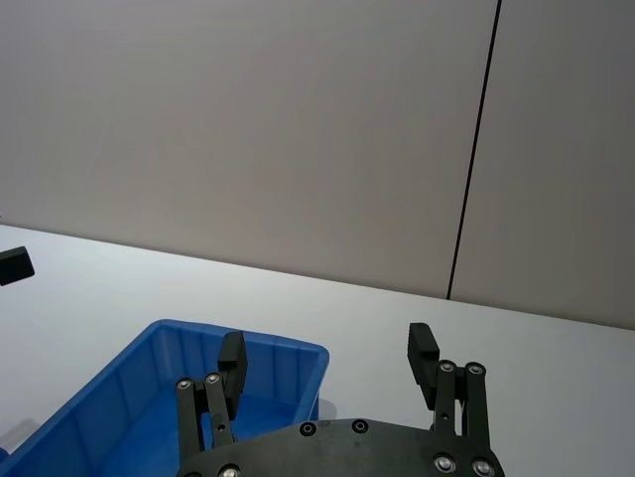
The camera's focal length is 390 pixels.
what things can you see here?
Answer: there's a blue plastic bin on a white table, a pale wall or panel behind it, a black gripper, and a black object at the left edge.
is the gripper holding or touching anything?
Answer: no, its fingers are open with nothing between them.
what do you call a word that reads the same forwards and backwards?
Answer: a palindrome
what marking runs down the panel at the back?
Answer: a thin dark line
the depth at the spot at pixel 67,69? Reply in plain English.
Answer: Estimated at 24 inches.
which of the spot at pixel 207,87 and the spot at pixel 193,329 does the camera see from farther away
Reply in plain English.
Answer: My answer is the spot at pixel 207,87.
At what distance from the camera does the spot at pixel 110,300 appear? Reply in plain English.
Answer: The depth is 22 inches.
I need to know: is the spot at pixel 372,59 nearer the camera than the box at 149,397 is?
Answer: No.
